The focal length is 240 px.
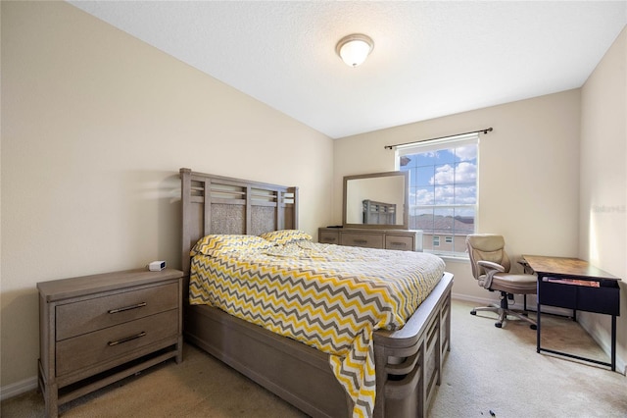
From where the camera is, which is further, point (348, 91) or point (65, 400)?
point (348, 91)

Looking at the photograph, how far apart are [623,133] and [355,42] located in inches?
93.4

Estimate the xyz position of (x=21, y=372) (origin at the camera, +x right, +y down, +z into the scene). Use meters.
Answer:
(-1.99, 1.11, 1.62)

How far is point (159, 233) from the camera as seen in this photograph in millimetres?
2295

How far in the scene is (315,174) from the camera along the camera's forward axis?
173 inches

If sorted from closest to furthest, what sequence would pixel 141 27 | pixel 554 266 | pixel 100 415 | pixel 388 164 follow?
1. pixel 100 415
2. pixel 141 27
3. pixel 554 266
4. pixel 388 164

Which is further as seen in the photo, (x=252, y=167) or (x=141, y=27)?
(x=252, y=167)

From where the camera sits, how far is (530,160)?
3172 millimetres

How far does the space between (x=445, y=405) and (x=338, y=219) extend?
3425 mm

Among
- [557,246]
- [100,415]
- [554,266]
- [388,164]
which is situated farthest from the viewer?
[388,164]

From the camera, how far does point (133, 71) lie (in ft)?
7.00

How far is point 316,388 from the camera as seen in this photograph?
1362 mm

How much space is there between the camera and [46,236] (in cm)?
170

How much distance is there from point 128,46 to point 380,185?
370cm

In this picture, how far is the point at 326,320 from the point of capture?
132cm

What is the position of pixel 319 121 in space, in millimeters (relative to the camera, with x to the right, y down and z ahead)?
(107, -1469, 3996)

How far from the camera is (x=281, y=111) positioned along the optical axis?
11.9 feet

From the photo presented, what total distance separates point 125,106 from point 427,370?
308 centimetres

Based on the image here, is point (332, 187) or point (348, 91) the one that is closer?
point (348, 91)

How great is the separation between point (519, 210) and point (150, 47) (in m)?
4.70

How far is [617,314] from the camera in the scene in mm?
1824

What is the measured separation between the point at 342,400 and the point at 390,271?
0.77 m

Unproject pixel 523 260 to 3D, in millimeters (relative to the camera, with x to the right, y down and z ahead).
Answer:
(2755, 674, 3127)
